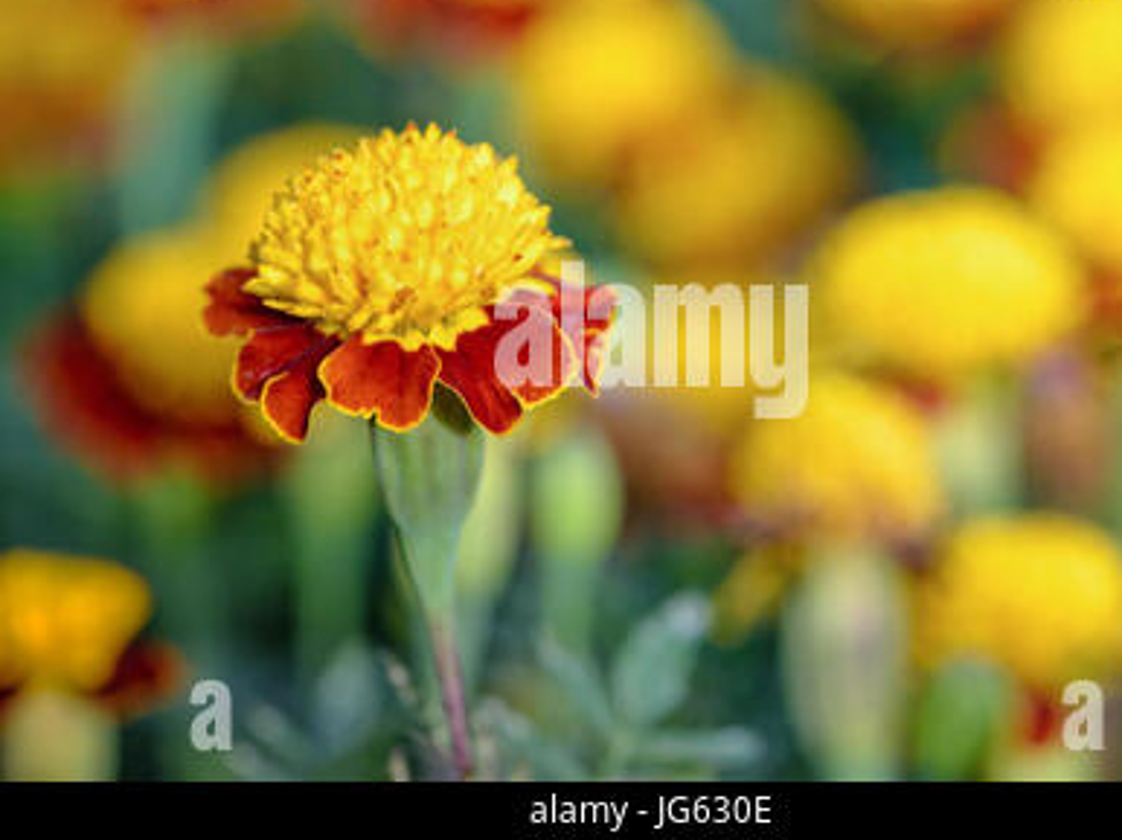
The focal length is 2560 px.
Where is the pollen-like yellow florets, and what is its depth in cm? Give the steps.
Position in the image: (399, 239)
Opposite edges: (254, 263), (547, 216)
Apparent span = √((547 - 254)² + (263 - 216)²) = 297 px
Actual span ≈ 2.9 cm
Distance = focal length · actual span / apparent span = 2560 · 2.9 / 297 = 25.0 cm
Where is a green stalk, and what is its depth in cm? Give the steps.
Position in the image: (434, 536)
Opposite edges: (437, 393), (460, 777)
Apparent span = √((460 - 437)² + (777 - 393)²) = 385 px
Actual span ≈ 3.7 cm
Distance = focal length · actual span / apparent span = 2560 · 3.7 / 385 = 24.6 cm
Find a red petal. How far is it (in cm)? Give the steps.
Position in the image: (382, 382)
Opposite edges: (321, 370), (431, 390)
Apparent span = √((431 - 321)² + (390 - 370)²) = 112 px
Actual span ≈ 1.0 cm
Distance = focal length · actual span / apparent span = 2560 · 1.0 / 112 = 22.9 cm
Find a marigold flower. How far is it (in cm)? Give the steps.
Position in the image: (405, 289)
Opposite edges: (210, 295), (608, 292)
Apparent span = √((608 - 210)² + (295 - 292)²) = 398 px
Actual span ≈ 3.8 cm
Distance = focal length · actual span / apparent span = 2560 · 3.8 / 398 = 24.4 cm
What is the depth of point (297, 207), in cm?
25.0
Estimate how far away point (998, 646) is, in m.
0.32
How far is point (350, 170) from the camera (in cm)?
25.1
